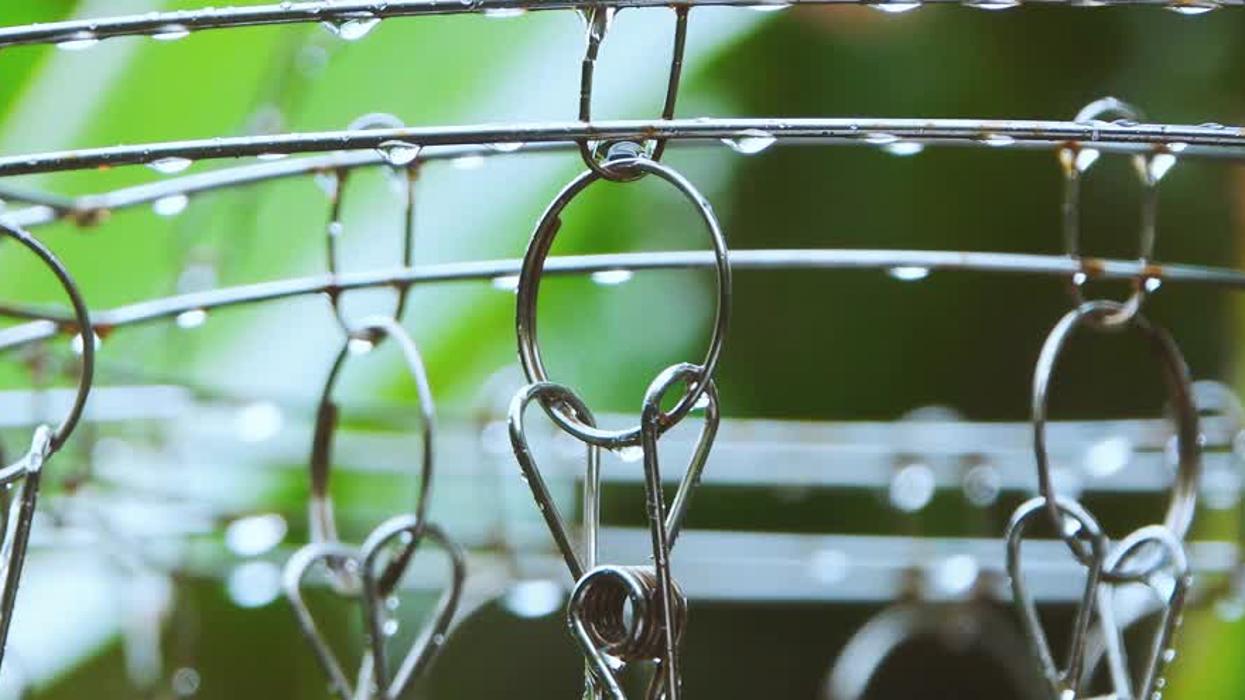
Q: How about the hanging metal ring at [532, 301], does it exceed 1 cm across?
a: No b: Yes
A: b
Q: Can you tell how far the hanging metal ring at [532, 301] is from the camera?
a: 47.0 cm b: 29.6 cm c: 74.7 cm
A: b
